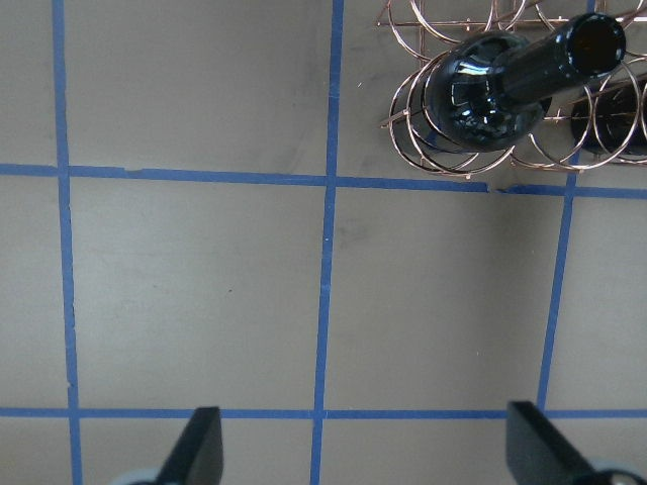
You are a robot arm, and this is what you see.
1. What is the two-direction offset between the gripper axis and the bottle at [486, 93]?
7.8 cm to the right and 13.3 cm up
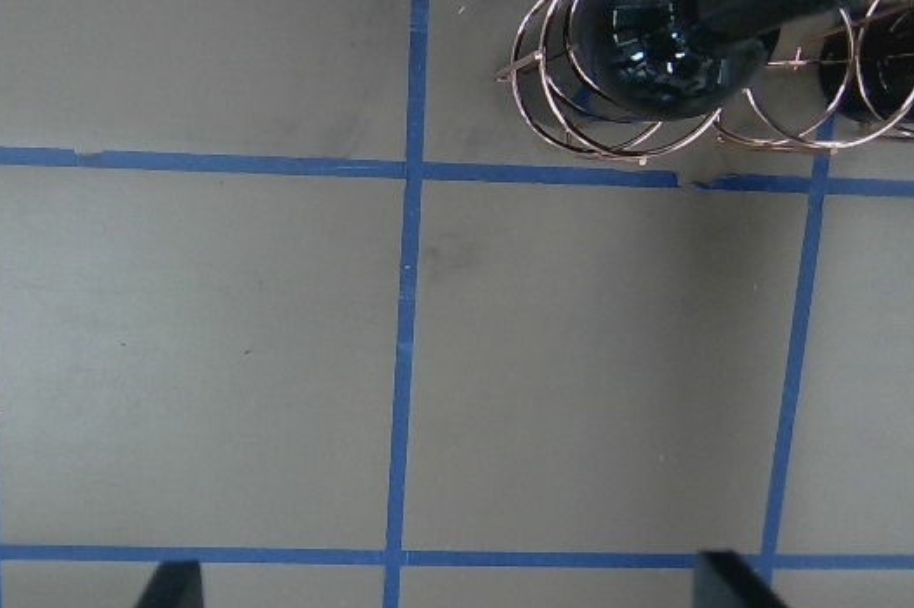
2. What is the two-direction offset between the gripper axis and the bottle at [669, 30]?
8.6 cm to the right and 13.3 cm up
